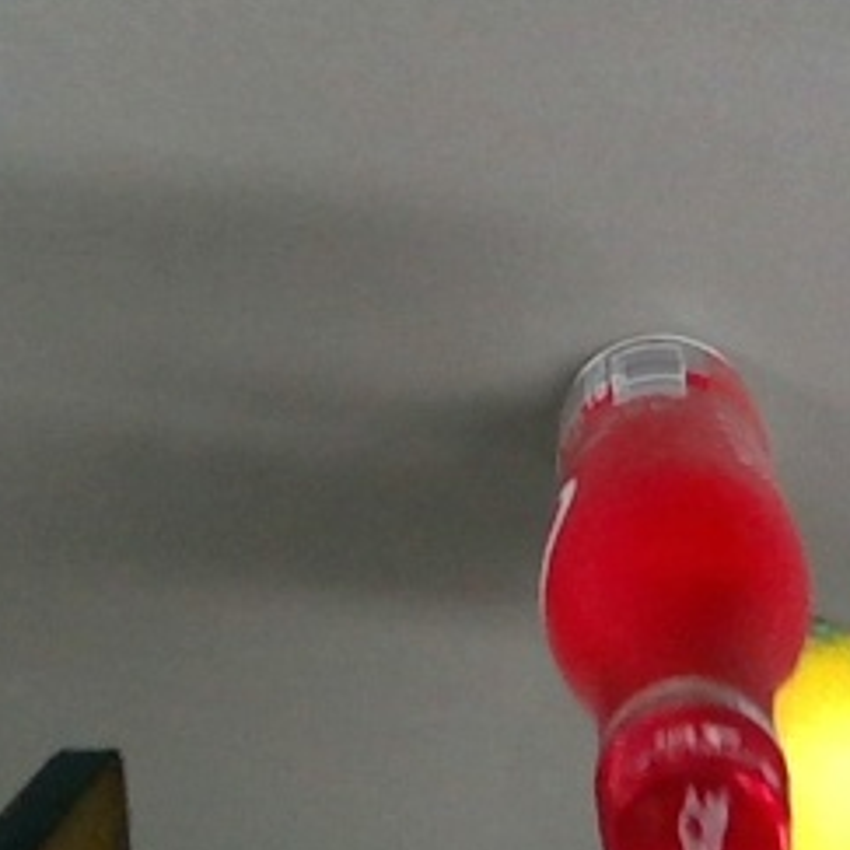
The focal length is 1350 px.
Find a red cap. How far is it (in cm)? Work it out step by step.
Location: (690, 781)
Edge pixels: (599, 802), (788, 802)
Size in the image = 788 − 599 = 189 px
Real size ≈ 2.5 cm
Distance = focal length × real size / size in the image = 1350 × 2.5 / 189 = 17.9 cm
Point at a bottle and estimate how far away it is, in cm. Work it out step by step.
Location: (673, 582)
Edge pixels: (547, 631), (806, 631)
Size in the image = 806 − 547 = 259 px
Real size ≈ 4.4 cm
Distance = focal length × real size / size in the image = 1350 × 4.4 / 259 = 22.9 cm
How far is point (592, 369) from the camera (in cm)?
33.9
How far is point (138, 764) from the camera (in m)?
0.371
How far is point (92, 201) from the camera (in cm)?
33.6
